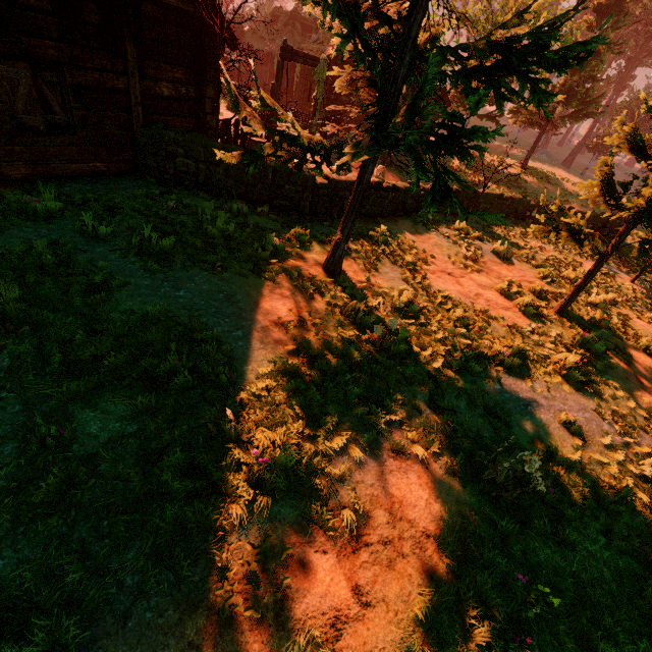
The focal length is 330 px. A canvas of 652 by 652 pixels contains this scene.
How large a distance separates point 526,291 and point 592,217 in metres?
11.5

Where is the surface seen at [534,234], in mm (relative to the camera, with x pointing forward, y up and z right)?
(14812, 4143, 9466)

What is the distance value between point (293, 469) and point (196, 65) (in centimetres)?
1002

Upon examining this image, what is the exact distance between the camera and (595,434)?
5633 mm

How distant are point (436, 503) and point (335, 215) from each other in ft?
25.9

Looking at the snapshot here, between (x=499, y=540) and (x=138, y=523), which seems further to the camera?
(x=499, y=540)

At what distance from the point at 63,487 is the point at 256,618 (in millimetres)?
2020

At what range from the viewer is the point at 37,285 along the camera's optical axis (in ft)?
15.5

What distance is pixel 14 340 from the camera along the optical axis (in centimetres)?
393

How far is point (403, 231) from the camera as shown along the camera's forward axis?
405 inches

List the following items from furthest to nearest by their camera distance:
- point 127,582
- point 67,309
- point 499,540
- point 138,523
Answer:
1. point 67,309
2. point 499,540
3. point 138,523
4. point 127,582

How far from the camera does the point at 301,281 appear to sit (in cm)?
659

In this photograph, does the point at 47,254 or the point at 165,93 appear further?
the point at 165,93

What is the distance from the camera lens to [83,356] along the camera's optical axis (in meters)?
3.85

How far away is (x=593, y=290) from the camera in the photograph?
441 inches

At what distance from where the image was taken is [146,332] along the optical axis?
4469 mm

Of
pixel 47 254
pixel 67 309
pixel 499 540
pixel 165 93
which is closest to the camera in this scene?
pixel 499 540

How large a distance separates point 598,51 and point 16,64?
31576 millimetres

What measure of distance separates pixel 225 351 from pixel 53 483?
223cm

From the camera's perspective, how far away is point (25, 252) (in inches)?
204

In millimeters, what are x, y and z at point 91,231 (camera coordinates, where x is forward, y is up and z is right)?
(5824, 1684, -4195)

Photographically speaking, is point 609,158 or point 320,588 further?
point 609,158

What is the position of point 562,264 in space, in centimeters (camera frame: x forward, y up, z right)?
(1266, 239, 920)
